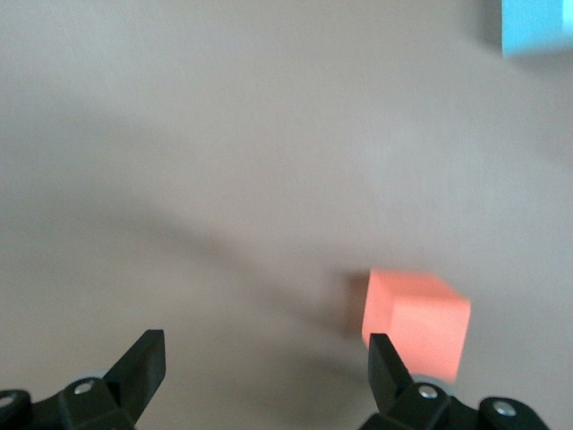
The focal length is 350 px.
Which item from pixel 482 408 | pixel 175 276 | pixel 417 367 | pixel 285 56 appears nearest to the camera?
pixel 482 408

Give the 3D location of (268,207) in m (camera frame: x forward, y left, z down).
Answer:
(0.286, 0.017, -0.009)

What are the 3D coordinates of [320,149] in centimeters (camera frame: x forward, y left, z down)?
(28.1, -2.6, -5.6)

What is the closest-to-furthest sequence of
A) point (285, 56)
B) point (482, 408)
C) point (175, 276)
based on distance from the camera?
point (482, 408), point (285, 56), point (175, 276)

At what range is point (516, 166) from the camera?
0.967 feet

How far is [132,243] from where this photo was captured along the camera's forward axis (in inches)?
11.16

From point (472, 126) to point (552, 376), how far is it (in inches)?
10.12

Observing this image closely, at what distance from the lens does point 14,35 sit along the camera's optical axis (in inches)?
9.88

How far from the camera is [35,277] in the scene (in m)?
0.283

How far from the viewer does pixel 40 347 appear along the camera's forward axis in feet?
0.964

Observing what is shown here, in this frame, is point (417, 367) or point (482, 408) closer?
point (482, 408)

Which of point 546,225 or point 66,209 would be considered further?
point 546,225

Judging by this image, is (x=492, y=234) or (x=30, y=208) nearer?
(x=30, y=208)

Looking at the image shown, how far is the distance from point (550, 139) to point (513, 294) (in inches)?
5.51

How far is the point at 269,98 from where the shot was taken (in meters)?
0.271

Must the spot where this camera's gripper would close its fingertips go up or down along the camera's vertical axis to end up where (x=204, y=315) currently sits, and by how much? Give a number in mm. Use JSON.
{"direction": "down", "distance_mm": 21}

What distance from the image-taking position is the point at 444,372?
0.796 ft

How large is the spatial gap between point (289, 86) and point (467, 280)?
9.04 inches

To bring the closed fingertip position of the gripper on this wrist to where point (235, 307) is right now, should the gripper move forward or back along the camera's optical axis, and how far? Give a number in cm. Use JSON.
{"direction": "forward", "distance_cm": 13.5}

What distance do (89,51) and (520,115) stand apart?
13.62 inches

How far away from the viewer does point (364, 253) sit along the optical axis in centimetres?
29.9

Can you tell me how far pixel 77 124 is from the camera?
264 millimetres

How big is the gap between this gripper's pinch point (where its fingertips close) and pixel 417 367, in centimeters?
13.3

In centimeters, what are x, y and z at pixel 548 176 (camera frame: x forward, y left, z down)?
(29.8, -22.5, -3.7)

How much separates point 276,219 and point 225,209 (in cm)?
4.3

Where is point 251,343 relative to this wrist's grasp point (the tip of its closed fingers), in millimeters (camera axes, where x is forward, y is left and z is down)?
(142, 23, 48)

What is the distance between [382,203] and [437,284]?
79 millimetres
